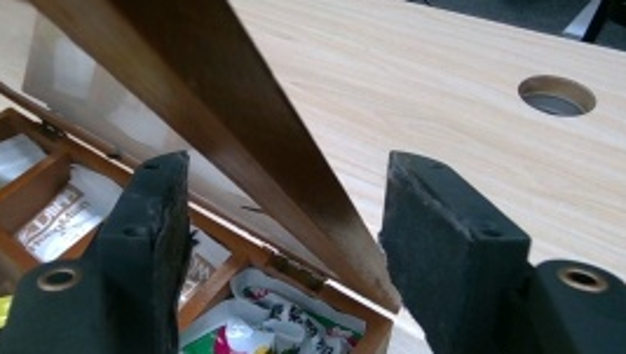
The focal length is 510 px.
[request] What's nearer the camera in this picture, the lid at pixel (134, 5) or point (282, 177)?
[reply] lid at pixel (134, 5)
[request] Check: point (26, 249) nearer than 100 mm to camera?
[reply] No
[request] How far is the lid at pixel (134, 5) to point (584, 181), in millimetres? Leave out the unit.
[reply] 334
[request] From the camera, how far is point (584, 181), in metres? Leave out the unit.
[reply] 0.327
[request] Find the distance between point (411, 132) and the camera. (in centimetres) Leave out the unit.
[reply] 35.8
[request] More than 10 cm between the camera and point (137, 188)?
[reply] No
